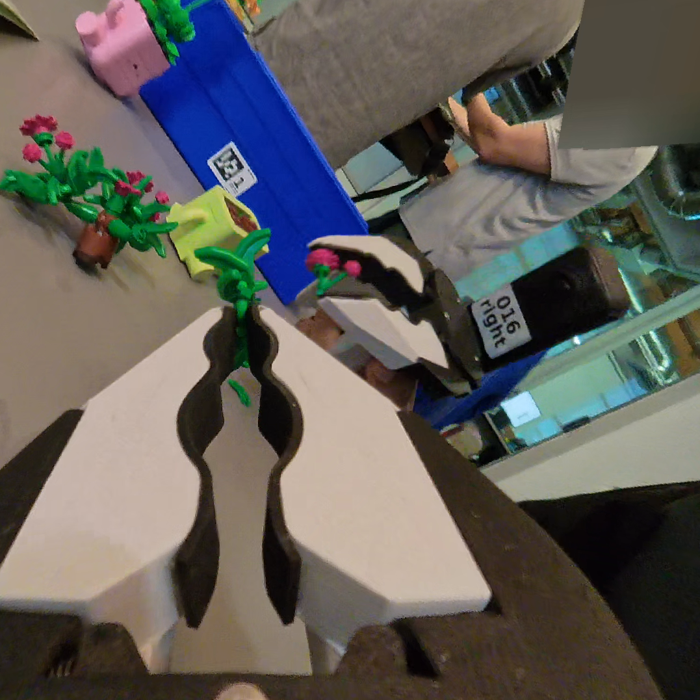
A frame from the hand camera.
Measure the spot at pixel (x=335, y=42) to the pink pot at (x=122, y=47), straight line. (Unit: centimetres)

89.7 centimetres

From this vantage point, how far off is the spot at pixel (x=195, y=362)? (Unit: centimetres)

10.3 centimetres

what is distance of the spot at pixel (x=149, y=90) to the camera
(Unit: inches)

17.5 inches

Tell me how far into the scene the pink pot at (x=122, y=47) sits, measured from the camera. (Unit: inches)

13.6 inches

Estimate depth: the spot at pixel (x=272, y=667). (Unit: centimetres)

19.1 centimetres

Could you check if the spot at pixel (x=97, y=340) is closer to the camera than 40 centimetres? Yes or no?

yes

